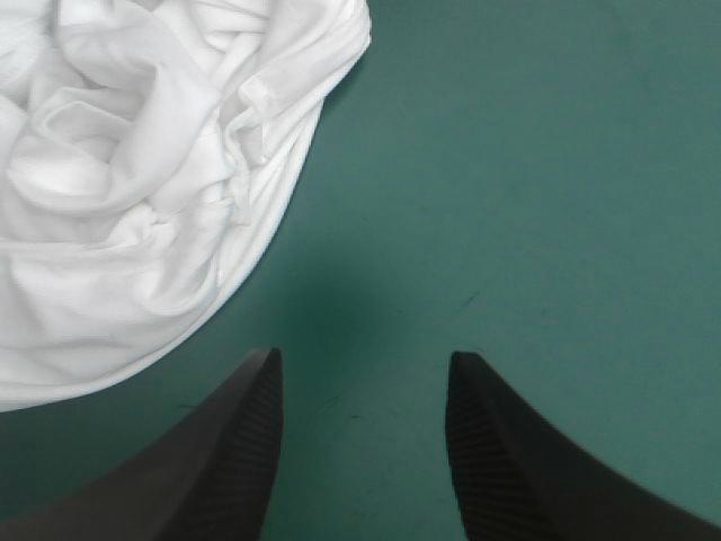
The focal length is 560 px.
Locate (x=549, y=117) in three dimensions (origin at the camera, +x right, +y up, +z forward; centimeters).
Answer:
(9.8, 6.6, 29.0)

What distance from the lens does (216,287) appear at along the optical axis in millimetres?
250

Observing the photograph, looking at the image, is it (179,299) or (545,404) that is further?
(545,404)

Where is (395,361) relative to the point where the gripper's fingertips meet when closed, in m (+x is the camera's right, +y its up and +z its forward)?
(0.017, -0.026, 0.155)

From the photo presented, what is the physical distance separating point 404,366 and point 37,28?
0.779 ft

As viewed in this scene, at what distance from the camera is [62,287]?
0.730 ft

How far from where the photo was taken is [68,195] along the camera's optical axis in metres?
0.226

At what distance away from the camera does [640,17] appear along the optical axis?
0.297m

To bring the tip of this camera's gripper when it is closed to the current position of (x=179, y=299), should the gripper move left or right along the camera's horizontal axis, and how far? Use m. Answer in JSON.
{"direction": "left", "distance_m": 0.076}

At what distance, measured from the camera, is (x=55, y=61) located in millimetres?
252

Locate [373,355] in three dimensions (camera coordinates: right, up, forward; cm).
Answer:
(0.7, -5.5, 27.7)

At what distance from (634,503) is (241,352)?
225mm

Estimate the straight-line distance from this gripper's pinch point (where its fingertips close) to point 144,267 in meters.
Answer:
0.142

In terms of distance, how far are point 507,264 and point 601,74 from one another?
11.2cm

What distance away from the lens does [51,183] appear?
225 millimetres

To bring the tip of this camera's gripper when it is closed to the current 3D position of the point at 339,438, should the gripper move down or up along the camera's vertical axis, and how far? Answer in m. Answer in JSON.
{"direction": "down", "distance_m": 0.063}

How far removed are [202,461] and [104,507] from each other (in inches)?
0.57

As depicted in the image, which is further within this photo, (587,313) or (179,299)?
(587,313)

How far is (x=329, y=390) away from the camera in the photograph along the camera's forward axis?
0.902 ft

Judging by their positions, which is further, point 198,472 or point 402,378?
point 402,378

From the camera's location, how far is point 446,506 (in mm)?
276

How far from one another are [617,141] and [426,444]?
0.184m

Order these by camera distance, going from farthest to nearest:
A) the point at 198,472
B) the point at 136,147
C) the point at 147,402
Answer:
1. the point at 147,402
2. the point at 136,147
3. the point at 198,472

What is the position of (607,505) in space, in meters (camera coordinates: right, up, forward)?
(0.030, -0.031, 0.067)

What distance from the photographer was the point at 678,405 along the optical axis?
28.6 centimetres

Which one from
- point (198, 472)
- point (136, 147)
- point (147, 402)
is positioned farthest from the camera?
point (147, 402)

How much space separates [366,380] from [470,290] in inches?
2.72
